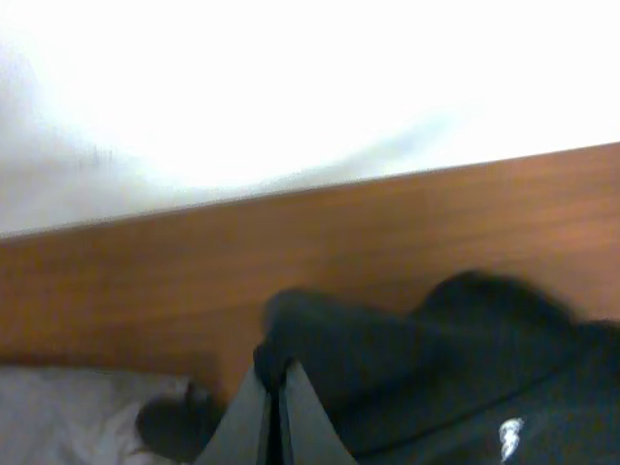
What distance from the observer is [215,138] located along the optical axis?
457mm

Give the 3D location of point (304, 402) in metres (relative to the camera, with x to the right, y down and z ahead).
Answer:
(-0.001, 0.029, 0.072)

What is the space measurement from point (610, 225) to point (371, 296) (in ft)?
1.066

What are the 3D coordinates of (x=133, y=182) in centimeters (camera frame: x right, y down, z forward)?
(-21.8, -6.1, 50.2)

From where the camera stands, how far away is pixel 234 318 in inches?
19.74

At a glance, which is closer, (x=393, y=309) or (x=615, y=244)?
(x=393, y=309)

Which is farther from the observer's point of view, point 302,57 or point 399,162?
point 399,162

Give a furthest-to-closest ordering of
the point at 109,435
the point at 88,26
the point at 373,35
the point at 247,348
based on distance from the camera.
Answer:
1. the point at 247,348
2. the point at 109,435
3. the point at 373,35
4. the point at 88,26

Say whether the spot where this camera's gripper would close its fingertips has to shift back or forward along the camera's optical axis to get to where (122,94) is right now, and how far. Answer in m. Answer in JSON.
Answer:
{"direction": "forward", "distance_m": 0.282}

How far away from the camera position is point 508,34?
1.319ft

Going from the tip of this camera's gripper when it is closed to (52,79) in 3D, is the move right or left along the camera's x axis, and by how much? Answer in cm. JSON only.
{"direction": "left", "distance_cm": 21.7}

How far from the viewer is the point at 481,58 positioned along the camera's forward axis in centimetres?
42.4

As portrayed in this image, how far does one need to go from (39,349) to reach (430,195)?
53.4 centimetres

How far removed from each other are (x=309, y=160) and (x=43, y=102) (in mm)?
293

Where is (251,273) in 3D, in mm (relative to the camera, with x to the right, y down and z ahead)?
(-75, 51, 528)

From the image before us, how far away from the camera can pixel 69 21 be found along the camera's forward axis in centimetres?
30.4

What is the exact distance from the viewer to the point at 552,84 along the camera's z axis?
480mm

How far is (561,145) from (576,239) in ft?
0.457

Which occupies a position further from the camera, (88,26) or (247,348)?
(247,348)

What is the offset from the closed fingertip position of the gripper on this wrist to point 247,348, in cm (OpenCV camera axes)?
(-6.6, 10.1, 39.1)

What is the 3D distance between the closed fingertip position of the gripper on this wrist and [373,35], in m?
0.354

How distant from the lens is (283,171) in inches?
21.16

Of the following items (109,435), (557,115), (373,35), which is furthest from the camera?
(557,115)

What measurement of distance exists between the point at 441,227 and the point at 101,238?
0.452 meters

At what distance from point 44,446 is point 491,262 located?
1.765ft

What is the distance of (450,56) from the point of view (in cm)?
41.3

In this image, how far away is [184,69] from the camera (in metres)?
0.365
